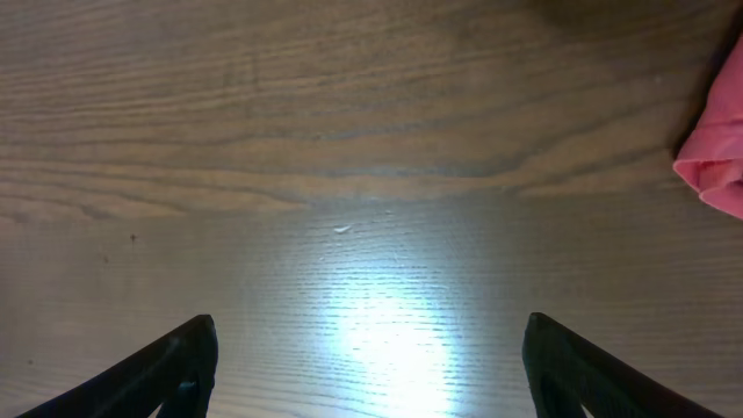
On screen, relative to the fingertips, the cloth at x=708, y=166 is higher.
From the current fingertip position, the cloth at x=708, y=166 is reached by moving 17.6 cm to the right, 1.0 cm up and 11.5 cm forward.
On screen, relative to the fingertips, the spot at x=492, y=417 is lower.
